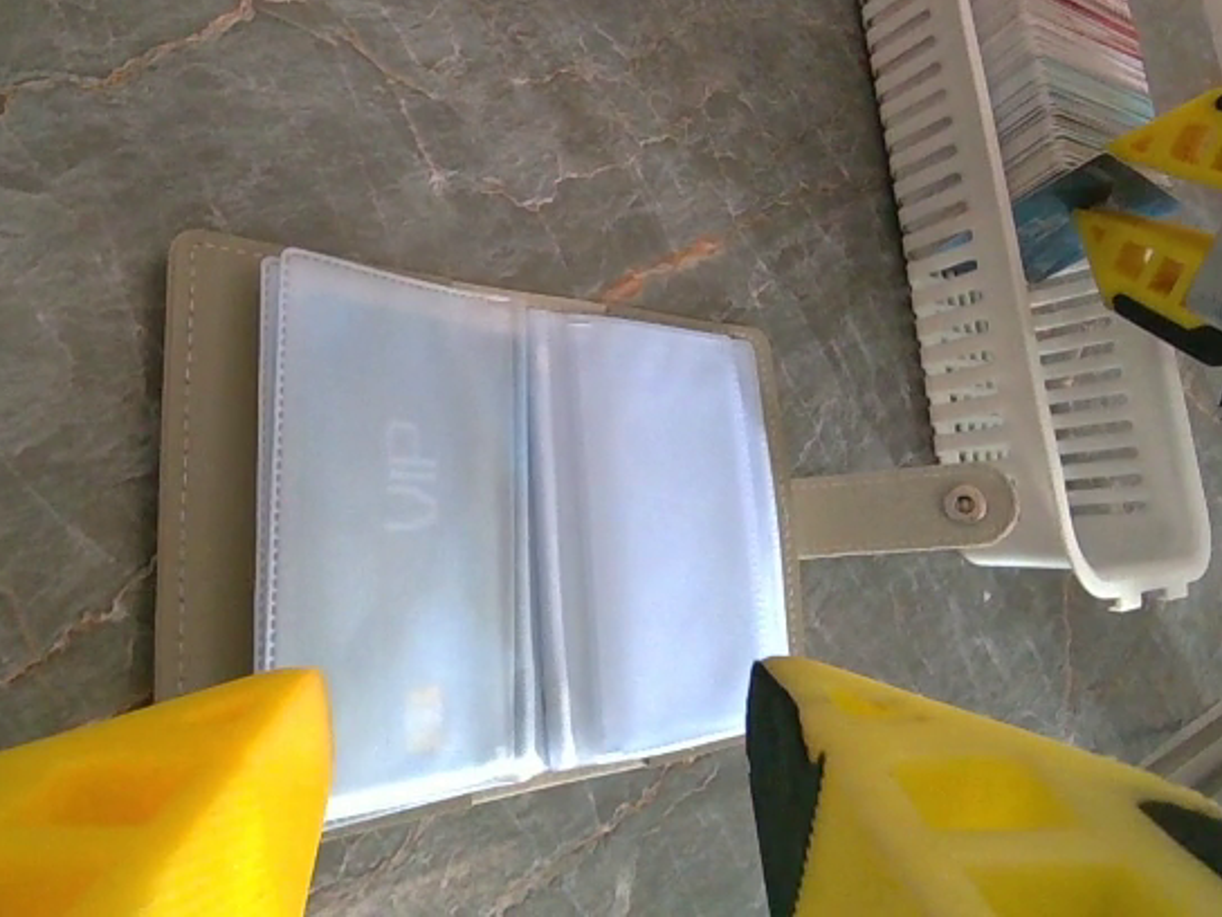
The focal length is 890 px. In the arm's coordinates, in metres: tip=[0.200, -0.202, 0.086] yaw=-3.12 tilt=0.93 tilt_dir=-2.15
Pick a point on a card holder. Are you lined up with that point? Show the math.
Card holder: pixel (513, 536)
Spot straight below the gripper: (272, 677)
Offset right in the picture ≈ 0.044 m
Offset up in the picture ≈ 0.026 m
Picture right, in the arm's axes = (cos(yaw), sin(yaw)) = (cos(-3.12), sin(-3.12)) = (-1.000, -0.022)
Picture up, in the arm's axes = (-sin(yaw), cos(yaw)) = (0.022, -1.000)
Move = offset right × picture right + offset up × picture up = 0.044 × (-1.000, -0.022) + 0.026 × (0.022, -1.000) = (-0.043, -0.027) m
New position = tip + move = (0.200, -0.202) + (-0.043, -0.027) = (0.157, -0.229) m
Length of the move = √((-0.043)² + (-0.027)²) = 0.051 m
Lined up (within 0.02 m)? 0.051 ≥ 0.02, so no
